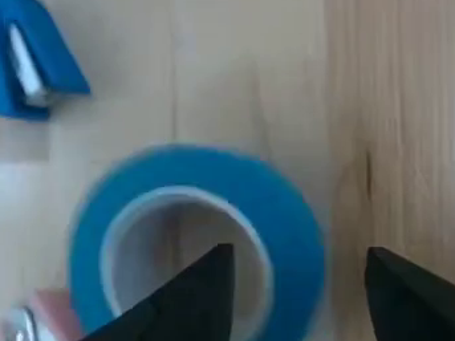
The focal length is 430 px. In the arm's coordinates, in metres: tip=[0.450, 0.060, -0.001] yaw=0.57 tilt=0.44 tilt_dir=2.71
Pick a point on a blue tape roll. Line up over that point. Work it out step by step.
Blue tape roll: pixel (214, 171)
Where the gripper would land: (302, 261)
Offset right in the picture ≈ -0.020 m
Offset up in the picture ≈ 0.022 m
Picture right, in the arm's axes = (cos(yaw), sin(yaw)) = (cos(0.57), sin(0.57)) = (0.842, 0.540)
Picture up, in the arm's axes = (-sin(yaw), cos(yaw)) = (-0.540, 0.842)
Move = offset right * picture right + offset up * picture up = -0.020 * (0.842, 0.540) + 0.022 * (-0.540, 0.842) = (-0.029, 0.008) m
New position = tip + move = (0.450, 0.060) + (-0.029, 0.008) = (0.421, 0.068) m
Length of the move = sqrt((-0.029)^2 + 0.008^2) = 0.030 m
Lined up already (within 0.02 m)? 0.030 >= 0.02, so no
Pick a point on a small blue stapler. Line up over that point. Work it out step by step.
Small blue stapler: pixel (25, 72)
Where the gripper would land: (302, 261)
Offset right in the picture ≈ -0.078 m
Offset up in the picture ≈ 0.051 m
Picture right, in the arm's axes = (cos(yaw), sin(yaw)) = (cos(0.57), sin(0.57)) = (0.842, 0.540)
Picture up, in the arm's axes = (-sin(yaw), cos(yaw)) = (-0.540, 0.842)
Move = offset right * picture right + offset up * picture up = -0.078 * (0.842, 0.540) + 0.051 * (-0.540, 0.842) = (-0.093, 0.001) m
New position = tip + move = (0.450, 0.060) + (-0.093, 0.001) = (0.357, 0.061) m
Length of the move = sqrt((-0.093)^2 + 0.001^2) = 0.093 m
Lined up already (within 0.02 m)? 0.093 >= 0.02, so no
